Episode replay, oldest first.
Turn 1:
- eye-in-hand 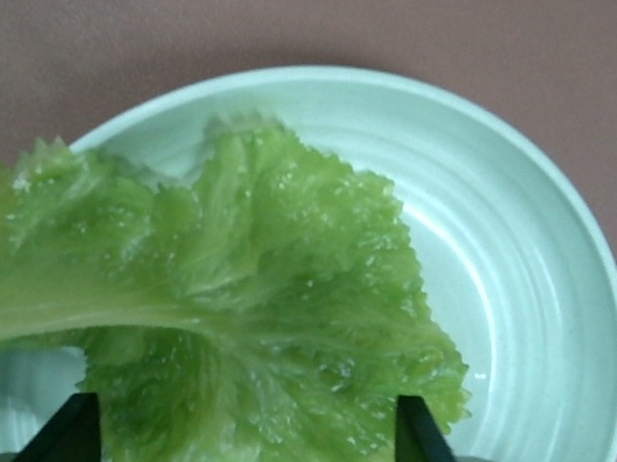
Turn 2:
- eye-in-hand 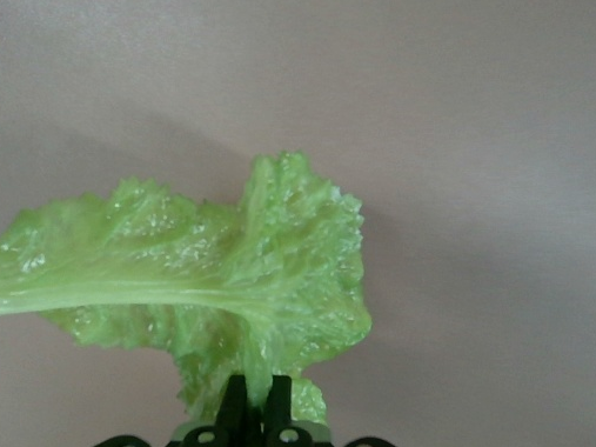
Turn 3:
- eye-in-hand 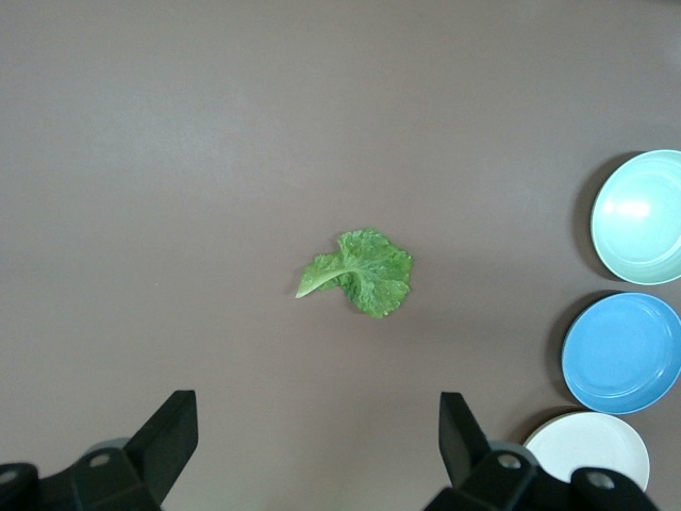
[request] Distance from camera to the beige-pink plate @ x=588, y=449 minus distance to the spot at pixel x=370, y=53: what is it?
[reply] The beige-pink plate @ x=588, y=449 sits 4.3 in further back.
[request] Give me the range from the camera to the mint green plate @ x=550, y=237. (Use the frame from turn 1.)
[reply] 6.3 in or so.
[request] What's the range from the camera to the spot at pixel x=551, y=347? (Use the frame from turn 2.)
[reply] I'd say 11.0 in.
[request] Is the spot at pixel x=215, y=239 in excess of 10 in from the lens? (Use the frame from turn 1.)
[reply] No.
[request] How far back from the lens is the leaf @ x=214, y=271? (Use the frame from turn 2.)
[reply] That's 5.5 in.
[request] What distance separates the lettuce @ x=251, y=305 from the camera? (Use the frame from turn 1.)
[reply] 5.2 in or so.
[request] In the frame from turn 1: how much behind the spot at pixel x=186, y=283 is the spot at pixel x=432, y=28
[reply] 1.3 in farther.
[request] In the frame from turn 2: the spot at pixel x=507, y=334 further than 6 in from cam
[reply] Yes.
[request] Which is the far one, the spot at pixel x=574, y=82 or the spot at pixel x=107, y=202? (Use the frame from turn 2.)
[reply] The spot at pixel x=574, y=82 is further away.
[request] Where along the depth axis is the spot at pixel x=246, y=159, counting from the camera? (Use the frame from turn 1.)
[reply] 5.2 in, roughly.
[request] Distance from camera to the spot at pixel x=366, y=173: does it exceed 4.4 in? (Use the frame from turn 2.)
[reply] Yes.
